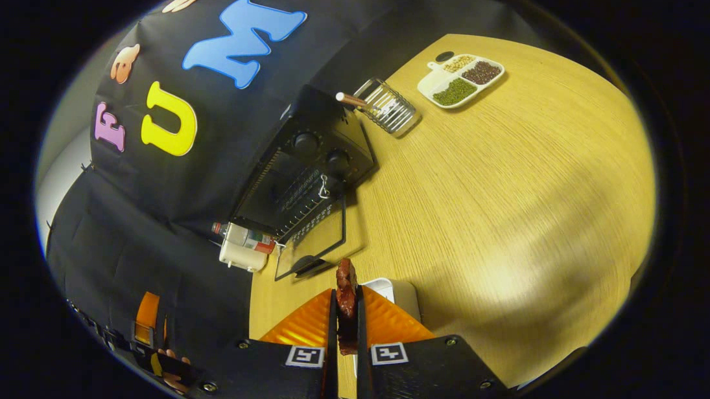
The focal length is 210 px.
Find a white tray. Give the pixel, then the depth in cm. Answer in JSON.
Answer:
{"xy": [397, 293], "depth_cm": 18.0}

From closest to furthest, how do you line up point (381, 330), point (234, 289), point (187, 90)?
point (381, 330)
point (187, 90)
point (234, 289)

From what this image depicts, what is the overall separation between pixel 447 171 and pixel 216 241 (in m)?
1.180

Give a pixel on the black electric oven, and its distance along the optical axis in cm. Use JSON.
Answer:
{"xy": [308, 173], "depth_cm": 51.0}

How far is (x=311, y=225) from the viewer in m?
0.415

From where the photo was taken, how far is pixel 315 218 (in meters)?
0.419

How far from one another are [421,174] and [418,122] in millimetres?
131

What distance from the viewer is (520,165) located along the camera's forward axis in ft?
0.548

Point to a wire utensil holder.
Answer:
(389, 108)

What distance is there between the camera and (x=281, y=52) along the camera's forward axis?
434 mm

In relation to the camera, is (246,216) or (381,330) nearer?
(381,330)

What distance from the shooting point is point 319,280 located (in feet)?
1.173

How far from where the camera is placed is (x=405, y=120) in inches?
13.18

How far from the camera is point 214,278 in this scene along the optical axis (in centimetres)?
105.7

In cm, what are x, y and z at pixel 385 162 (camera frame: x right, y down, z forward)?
(5.6, -7.5, 37.1)

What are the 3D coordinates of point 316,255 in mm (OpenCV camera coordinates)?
(-62, 104, 325)

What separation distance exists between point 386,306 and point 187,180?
0.994 meters

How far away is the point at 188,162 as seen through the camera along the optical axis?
2.150 ft

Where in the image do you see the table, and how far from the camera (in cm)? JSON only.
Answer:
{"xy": [510, 192], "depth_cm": 16.9}

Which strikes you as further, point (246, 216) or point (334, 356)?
point (246, 216)

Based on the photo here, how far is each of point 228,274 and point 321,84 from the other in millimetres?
1301
